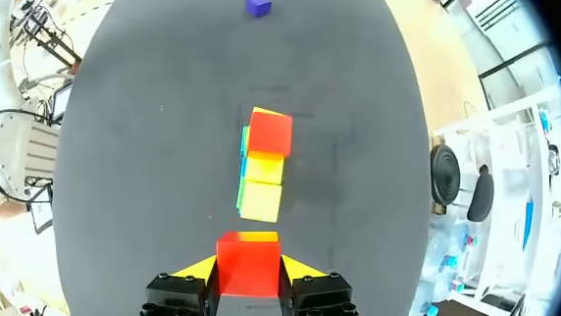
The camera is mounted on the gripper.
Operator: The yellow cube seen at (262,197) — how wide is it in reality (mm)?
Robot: 30 millimetres
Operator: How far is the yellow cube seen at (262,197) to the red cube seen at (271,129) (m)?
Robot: 0.056 metres
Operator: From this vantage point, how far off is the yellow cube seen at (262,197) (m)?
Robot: 0.168 metres
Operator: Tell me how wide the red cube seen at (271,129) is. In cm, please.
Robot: 2.9 centimetres
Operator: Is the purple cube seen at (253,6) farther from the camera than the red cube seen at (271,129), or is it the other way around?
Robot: the purple cube
